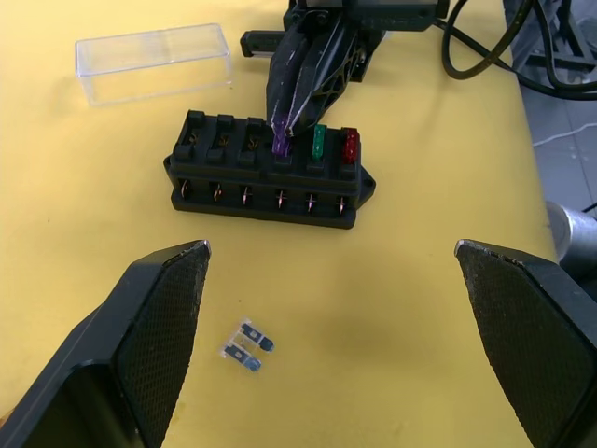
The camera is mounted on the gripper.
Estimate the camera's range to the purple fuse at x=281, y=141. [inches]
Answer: Approximately 6.6 in
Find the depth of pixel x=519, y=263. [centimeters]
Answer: Approximately 7.5 cm
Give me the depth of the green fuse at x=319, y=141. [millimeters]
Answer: Approximately 168 mm
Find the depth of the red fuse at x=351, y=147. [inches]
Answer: Approximately 6.7 in
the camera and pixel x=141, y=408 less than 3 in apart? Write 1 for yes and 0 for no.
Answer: 1
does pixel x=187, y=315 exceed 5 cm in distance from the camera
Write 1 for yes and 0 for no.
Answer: 1
